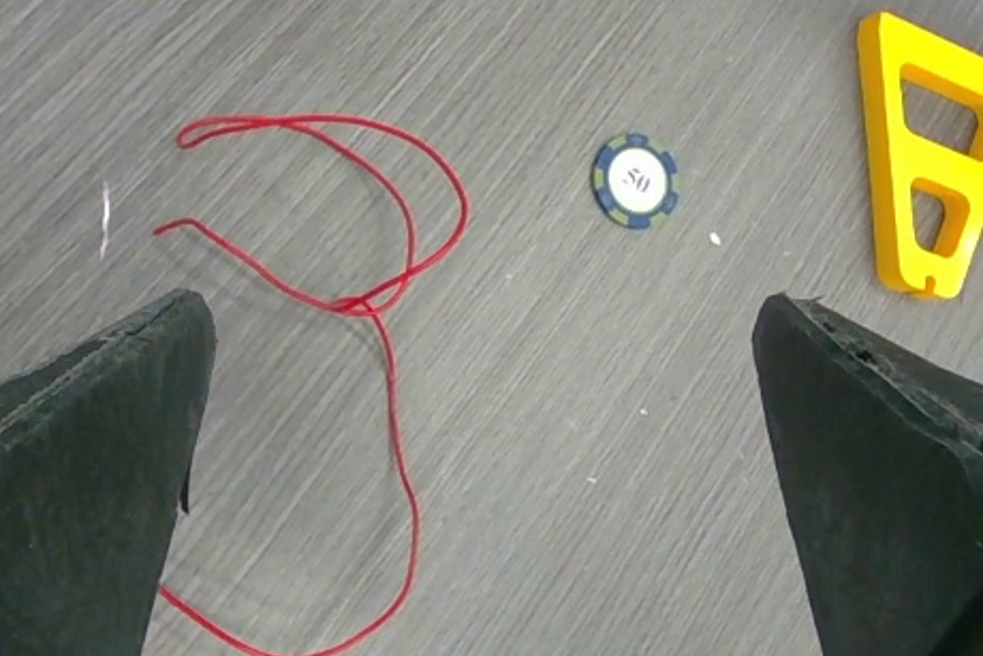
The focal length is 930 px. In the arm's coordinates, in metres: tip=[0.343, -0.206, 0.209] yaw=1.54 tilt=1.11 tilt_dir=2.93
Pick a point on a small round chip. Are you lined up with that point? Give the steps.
Small round chip: pixel (631, 169)
Spot straight below the gripper: (317, 356)
Error right in the picture ≈ 0.127 m
Error up in the picture ≈ 0.078 m
Picture right, in the arm's axes = (cos(yaw), sin(yaw)) = (cos(1.54), sin(1.54)) = (0.031, 1.000)
Picture up, in the arm's axes = (-sin(yaw), cos(yaw)) = (-1.000, 0.031)
Move = error right × picture right + error up × picture up = 0.127 × (0.031, 1.000) + 0.078 × (-1.000, 0.031) = (-0.074, 0.129) m
Goal = tip + move = (0.343, -0.206) + (-0.074, 0.129) = (0.269, -0.077) m
Distance to move = √((-0.074)² + 0.129²) = 0.149 m
Lined up (within 0.02 m)? 0.149 ≥ 0.02, so no
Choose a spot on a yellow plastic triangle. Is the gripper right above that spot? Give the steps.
Yellow plastic triangle: pixel (909, 56)
Spot straight below the gripper: (317, 356)
Error right in the picture ≈ 0.269 m
Error up in the picture ≈ 0.142 m
Picture right, in the arm's axes = (cos(yaw), sin(yaw)) = (cos(1.54), sin(1.54)) = (0.031, 1.000)
Picture up, in the arm's axes = (-sin(yaw), cos(yaw)) = (-1.000, 0.031)
Move = error right × picture right + error up × picture up = 0.269 × (0.031, 1.000) + 0.142 × (-1.000, 0.031) = (-0.134, 0.273) m
Goal = tip + move = (0.343, -0.206) + (-0.134, 0.273) = (0.209, 0.067) m
Distance to move = √((-0.134)² + 0.273²) = 0.304 m
Lined up (within 0.02 m)? 0.304 ≥ 0.02, so no
